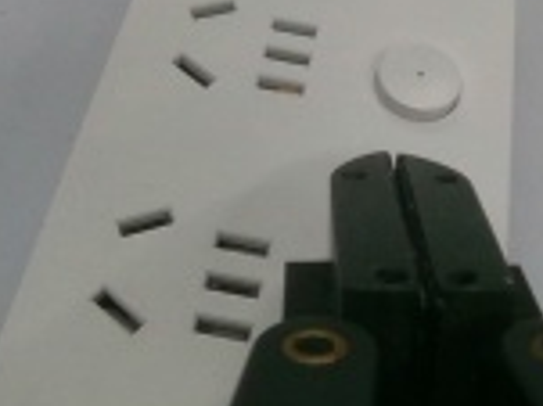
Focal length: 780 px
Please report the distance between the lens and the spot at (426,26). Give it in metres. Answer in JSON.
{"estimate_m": 0.137}
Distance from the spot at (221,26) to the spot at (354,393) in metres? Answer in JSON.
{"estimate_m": 0.082}
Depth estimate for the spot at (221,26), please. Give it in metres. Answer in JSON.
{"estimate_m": 0.132}
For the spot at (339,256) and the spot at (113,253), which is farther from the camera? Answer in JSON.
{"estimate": "spot at (113,253)"}
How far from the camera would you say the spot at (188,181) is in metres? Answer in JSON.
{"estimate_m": 0.117}
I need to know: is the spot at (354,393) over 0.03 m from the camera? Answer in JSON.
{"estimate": true}
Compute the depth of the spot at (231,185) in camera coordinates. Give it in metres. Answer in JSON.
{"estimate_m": 0.117}
